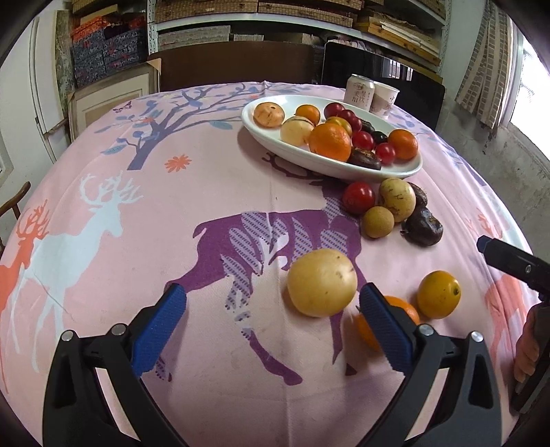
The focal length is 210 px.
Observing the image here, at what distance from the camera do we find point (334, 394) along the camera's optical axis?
0.297 ft

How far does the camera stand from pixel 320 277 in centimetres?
10.8

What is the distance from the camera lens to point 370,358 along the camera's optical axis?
0.105 metres

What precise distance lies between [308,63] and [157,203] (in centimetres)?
116.8

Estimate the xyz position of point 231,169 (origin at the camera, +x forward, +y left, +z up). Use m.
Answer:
(0.217, 0.043, 0.061)

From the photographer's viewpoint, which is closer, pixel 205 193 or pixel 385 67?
pixel 205 193

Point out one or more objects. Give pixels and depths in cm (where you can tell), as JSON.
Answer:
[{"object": "small tan fruit", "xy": [377, 221], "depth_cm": 15.8}, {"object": "orange", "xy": [410, 312]}, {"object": "drink can", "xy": [359, 92], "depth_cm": 36.3}, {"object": "paper cup", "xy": [384, 100], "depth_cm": 37.4}, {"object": "yellow-orange citrus", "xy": [438, 293], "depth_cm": 10.5}, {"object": "pale spotted fruit", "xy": [396, 199], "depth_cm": 16.1}]

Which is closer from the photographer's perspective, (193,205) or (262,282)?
(262,282)

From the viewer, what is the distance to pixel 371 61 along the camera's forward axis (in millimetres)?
1765

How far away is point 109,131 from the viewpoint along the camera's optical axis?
29.1 centimetres

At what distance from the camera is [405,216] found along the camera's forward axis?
16.6 cm

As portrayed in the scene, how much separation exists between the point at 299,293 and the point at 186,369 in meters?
0.082

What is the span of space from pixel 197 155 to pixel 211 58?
0.996m

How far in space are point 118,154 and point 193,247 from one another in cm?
21.8

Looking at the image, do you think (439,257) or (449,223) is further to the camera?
(449,223)

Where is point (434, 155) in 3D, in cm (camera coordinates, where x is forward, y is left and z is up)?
(30.0, -31.2, 13.6)

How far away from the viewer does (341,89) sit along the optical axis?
1.803 feet

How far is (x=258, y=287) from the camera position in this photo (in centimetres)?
13.6
